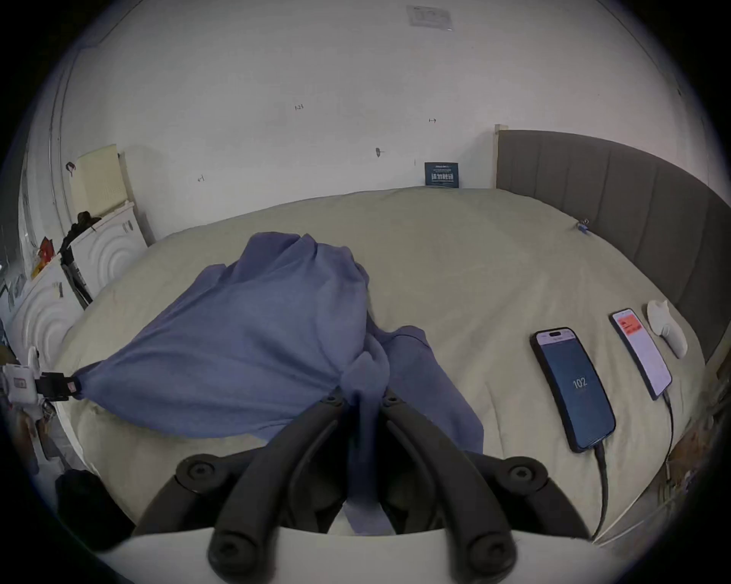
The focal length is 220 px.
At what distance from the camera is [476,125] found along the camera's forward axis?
0.755 metres

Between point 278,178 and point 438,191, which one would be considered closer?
point 438,191

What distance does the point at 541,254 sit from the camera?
31.7cm

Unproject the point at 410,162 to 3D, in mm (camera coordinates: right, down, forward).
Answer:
(212, -614, 890)

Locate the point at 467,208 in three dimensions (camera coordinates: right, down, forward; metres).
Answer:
(0.298, -0.247, 0.558)

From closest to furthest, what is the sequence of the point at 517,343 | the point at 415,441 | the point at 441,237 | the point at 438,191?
the point at 415,441
the point at 517,343
the point at 441,237
the point at 438,191

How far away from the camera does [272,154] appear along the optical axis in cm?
83.7

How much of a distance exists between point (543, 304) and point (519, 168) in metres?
0.747

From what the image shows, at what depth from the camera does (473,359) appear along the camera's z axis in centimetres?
19.4

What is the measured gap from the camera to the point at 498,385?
16.8 centimetres

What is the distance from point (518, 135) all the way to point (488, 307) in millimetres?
869

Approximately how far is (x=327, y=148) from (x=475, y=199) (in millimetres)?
683

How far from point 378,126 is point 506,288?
0.920 metres

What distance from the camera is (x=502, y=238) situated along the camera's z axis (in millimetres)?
381

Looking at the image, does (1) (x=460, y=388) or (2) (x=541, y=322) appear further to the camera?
(2) (x=541, y=322)

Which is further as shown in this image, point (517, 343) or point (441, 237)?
point (441, 237)

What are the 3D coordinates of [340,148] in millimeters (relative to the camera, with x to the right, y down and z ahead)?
(-117, -662, 846)

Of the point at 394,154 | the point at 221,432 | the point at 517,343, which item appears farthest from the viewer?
the point at 394,154

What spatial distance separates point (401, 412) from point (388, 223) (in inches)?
18.74

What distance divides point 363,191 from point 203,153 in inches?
35.52

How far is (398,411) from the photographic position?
3.18 inches

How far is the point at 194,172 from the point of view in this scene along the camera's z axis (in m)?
0.822

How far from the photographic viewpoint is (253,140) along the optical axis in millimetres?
781
